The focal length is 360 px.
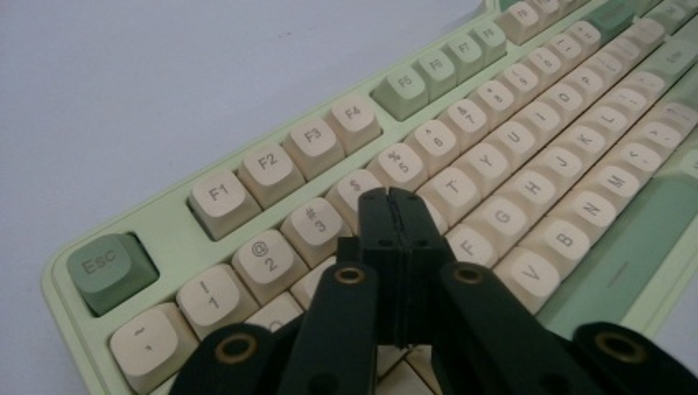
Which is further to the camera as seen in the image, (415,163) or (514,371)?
(415,163)

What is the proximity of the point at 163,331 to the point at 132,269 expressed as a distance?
0.070 ft

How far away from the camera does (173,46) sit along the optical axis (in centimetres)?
21.4

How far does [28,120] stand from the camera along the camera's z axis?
0.587 ft

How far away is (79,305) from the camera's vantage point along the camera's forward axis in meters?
0.103

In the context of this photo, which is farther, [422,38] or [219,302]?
[422,38]

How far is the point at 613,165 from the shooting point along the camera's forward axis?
14.1 centimetres

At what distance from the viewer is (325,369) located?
0.050m

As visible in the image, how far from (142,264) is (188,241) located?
0.015 metres

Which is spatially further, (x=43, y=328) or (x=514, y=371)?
(x=43, y=328)

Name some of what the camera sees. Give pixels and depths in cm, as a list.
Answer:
- keyboard (509, 155): 14.0 cm

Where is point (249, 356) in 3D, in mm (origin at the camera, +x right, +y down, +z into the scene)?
(-16, 25, 56)

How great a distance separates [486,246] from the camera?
0.117m

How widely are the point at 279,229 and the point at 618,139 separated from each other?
148 millimetres

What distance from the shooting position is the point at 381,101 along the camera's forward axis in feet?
0.496

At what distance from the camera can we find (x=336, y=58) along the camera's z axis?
0.702 feet

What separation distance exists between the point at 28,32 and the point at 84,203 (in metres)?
0.145

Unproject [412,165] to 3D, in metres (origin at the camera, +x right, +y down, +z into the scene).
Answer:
(0.023, -0.012, 0.129)
